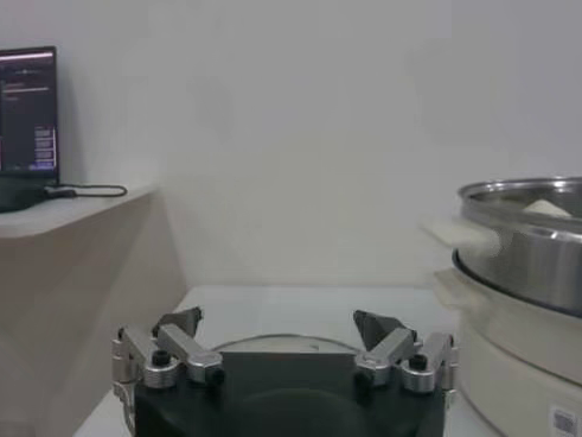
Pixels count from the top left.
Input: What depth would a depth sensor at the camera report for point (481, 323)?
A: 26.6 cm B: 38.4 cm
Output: B
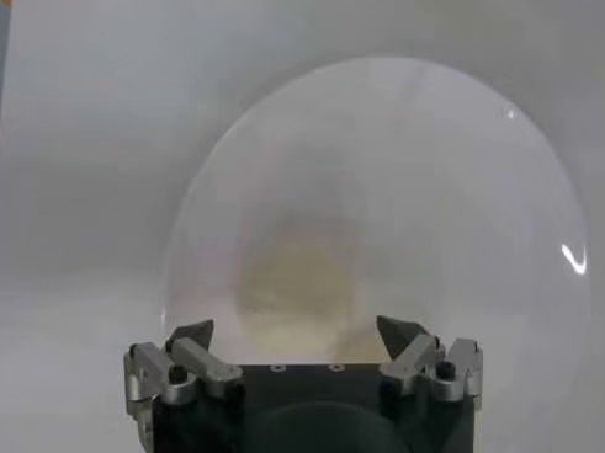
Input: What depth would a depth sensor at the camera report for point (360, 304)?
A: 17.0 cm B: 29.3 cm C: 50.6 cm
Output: B
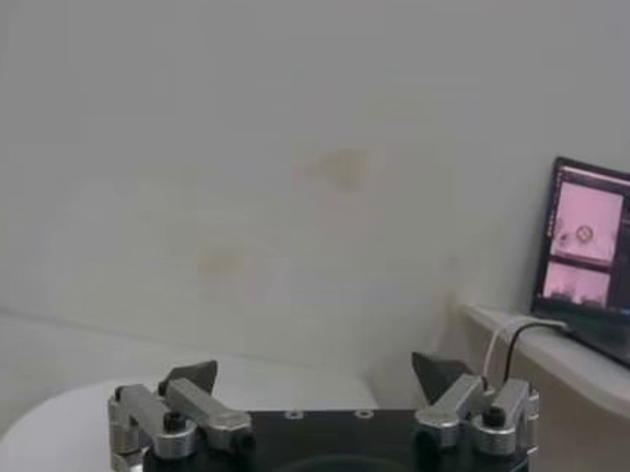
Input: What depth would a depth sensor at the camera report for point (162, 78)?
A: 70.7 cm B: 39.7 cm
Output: A
